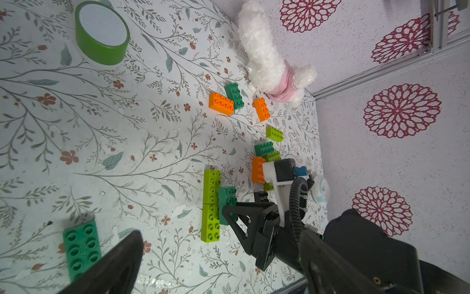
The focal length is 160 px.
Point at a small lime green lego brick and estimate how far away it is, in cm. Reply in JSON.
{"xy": [211, 225], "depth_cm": 31.4}
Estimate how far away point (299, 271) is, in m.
0.213
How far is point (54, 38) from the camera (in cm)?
23.2
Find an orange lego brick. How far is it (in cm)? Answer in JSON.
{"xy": [221, 103], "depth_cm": 38.5}
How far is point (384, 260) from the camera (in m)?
0.137
